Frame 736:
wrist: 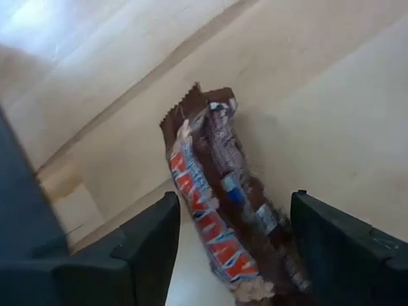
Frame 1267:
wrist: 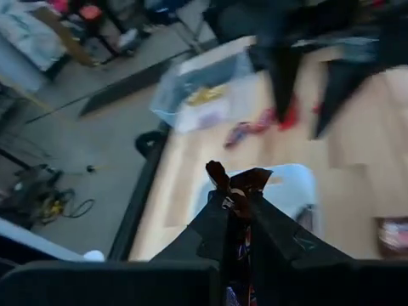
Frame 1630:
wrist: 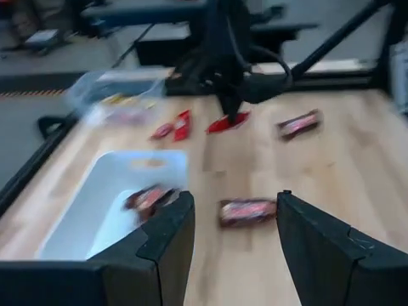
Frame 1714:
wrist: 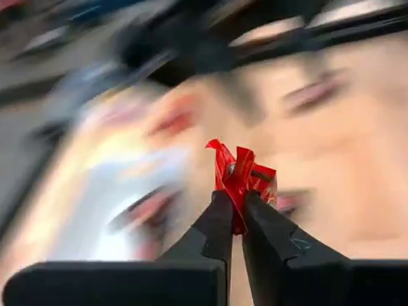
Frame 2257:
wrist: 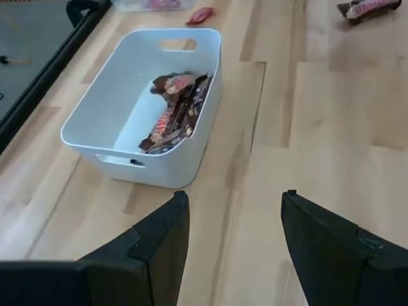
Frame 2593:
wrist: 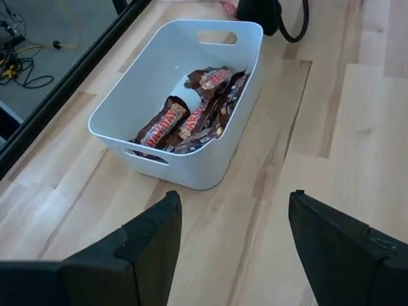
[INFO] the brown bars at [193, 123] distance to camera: 0.320m
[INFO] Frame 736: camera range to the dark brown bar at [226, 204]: 0.100m
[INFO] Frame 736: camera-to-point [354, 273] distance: 0.065m
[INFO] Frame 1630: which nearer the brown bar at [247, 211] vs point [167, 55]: The brown bar at [247, 211]
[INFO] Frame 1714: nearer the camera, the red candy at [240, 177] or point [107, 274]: Point [107, 274]
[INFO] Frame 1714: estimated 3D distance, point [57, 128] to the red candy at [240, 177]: 0.580m
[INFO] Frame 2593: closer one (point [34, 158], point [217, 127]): Point [217, 127]
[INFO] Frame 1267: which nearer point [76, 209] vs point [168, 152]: Point [168, 152]
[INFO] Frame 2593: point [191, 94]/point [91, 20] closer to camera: Point [191, 94]
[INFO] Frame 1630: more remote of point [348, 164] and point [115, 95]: Point [115, 95]
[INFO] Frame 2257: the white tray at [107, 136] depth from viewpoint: 0.357m
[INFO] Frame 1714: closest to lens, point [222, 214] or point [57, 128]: Point [222, 214]
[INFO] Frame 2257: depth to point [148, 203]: 0.316m
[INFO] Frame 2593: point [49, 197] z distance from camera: 0.347m
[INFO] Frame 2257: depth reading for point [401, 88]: 0.339m
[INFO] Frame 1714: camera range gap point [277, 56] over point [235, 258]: 0.273m
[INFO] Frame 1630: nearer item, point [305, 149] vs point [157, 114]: Point [305, 149]
